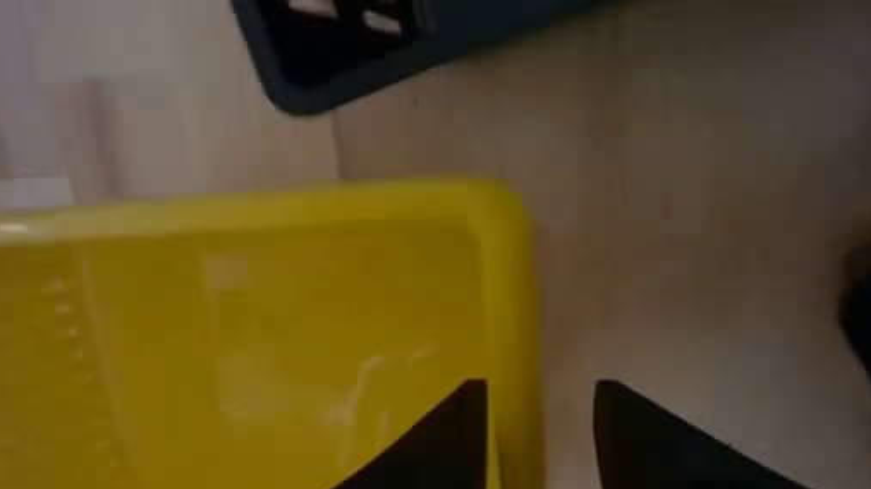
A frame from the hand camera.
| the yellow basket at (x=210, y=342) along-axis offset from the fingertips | 2 inches |
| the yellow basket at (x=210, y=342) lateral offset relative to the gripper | Left by 4 inches |
